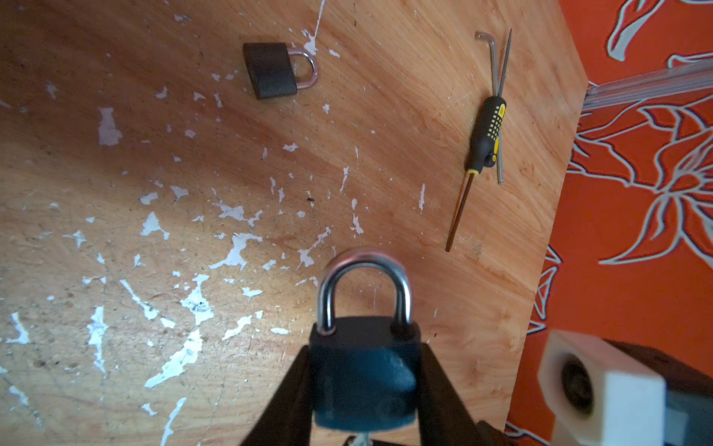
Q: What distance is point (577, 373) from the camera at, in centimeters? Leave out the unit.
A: 10.3
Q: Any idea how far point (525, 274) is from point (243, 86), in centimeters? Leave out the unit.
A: 50.5
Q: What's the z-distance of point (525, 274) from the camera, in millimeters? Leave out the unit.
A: 453
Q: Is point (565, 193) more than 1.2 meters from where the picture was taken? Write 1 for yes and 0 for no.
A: 0
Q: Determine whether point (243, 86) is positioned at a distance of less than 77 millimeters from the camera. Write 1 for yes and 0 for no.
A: 0
